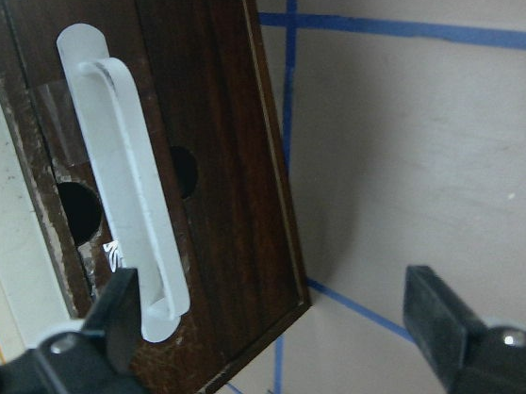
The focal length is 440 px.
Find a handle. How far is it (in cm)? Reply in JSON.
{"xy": [101, 82], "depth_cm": 24.3}
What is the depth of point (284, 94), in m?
0.363
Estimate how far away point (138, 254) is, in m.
0.269
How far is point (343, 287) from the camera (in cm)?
38.7
